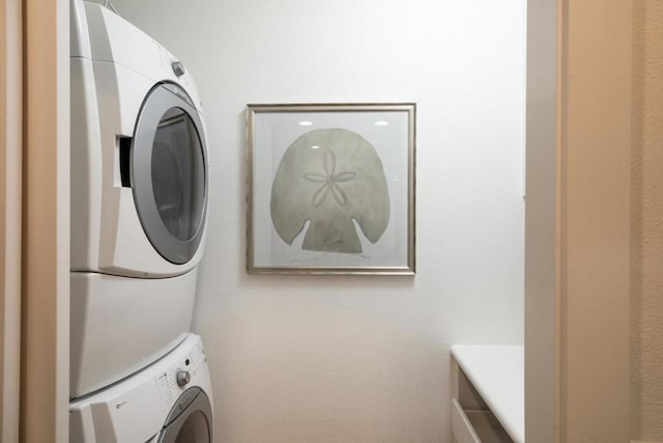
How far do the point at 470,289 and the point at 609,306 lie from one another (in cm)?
124

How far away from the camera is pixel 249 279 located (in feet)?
5.63

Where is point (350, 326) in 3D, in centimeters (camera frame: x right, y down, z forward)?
(8, 45, 170)

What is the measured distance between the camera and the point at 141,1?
5.62 ft

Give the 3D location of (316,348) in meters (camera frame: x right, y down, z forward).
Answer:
(-0.06, 0.54, 1.71)

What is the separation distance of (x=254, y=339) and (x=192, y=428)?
43 centimetres

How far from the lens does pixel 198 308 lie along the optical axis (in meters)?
1.72

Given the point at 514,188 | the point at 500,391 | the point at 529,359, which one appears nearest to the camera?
the point at 529,359

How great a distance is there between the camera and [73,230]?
902mm

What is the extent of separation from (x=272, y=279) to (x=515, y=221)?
3.48 ft

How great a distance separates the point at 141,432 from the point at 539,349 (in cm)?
97

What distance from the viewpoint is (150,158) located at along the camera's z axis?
1.07 m

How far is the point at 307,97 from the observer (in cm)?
170

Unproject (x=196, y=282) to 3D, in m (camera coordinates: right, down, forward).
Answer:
(-0.53, 0.24, 1.56)

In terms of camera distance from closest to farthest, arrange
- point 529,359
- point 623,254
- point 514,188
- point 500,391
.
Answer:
point 623,254, point 529,359, point 500,391, point 514,188

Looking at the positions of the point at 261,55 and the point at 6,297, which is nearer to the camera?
the point at 6,297

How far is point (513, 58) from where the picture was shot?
5.46 feet

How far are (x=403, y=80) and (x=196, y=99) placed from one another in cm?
84

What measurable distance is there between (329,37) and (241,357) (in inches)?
55.7

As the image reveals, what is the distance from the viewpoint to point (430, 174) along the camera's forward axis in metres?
1.69

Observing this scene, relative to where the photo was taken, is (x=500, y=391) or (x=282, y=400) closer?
(x=500, y=391)

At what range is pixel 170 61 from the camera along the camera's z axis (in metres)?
1.22

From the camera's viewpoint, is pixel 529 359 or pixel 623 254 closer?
pixel 623 254
